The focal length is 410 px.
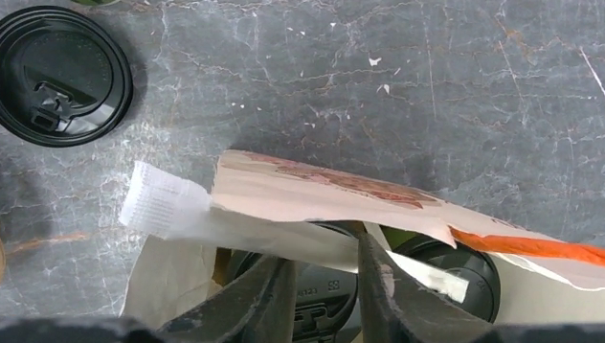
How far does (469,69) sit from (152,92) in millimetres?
272

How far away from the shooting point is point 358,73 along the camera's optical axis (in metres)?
0.36

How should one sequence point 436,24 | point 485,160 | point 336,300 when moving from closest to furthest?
point 336,300 < point 436,24 < point 485,160

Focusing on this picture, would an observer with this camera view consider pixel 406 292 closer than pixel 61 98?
Yes

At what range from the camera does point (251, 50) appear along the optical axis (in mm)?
340

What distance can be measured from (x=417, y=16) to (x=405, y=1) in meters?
0.02

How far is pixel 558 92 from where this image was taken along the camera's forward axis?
0.39 meters

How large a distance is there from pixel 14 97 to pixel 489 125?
385 millimetres

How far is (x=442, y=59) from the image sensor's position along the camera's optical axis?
0.37 m

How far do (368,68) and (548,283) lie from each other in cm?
21.8

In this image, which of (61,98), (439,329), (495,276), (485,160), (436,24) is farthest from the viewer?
(485,160)

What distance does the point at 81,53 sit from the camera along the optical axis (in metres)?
0.31

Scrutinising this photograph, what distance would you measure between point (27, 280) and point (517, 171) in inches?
17.37

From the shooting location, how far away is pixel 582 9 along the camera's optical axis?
1.247 ft

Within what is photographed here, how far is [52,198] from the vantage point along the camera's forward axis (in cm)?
33.3

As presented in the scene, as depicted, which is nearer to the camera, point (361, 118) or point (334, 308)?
point (334, 308)

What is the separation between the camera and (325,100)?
13.97 inches

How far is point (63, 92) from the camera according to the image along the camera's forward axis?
307 mm

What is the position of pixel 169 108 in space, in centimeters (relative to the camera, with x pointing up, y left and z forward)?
(4.9, 10.4, 33.7)

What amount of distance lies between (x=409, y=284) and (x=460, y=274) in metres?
0.18

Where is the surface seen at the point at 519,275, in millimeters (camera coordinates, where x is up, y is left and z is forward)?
(-68, -142, 257)

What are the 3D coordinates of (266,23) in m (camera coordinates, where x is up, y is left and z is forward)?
(0.118, 0.028, 0.340)

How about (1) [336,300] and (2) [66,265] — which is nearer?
(1) [336,300]
